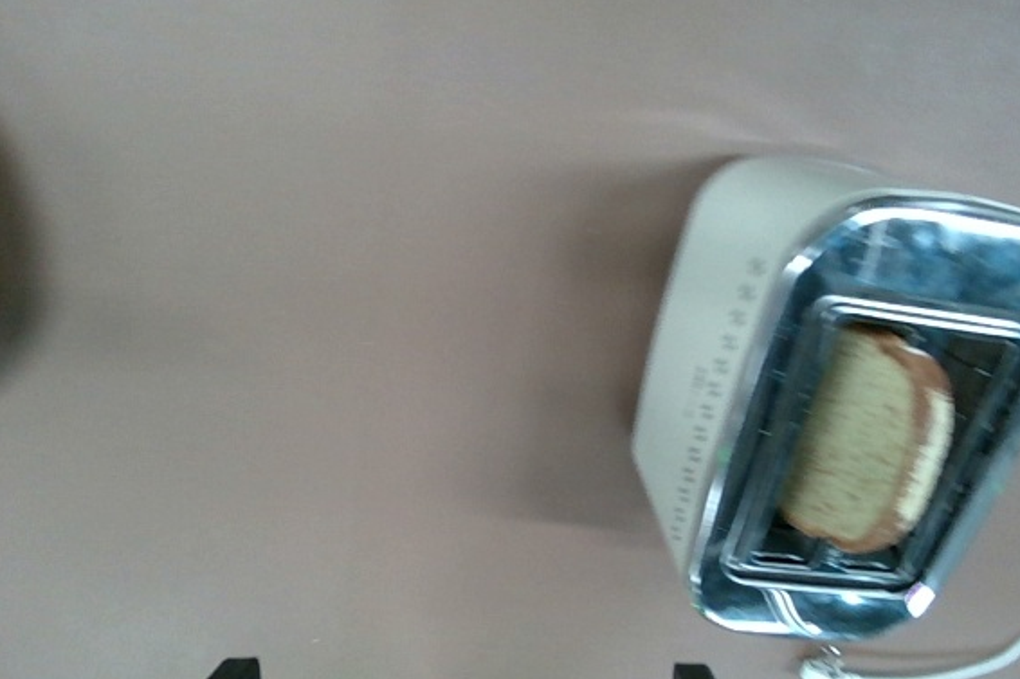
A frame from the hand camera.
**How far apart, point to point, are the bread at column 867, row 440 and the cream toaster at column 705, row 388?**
3.5 inches.

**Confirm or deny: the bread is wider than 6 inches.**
No.

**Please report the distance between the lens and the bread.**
12.6 inches.

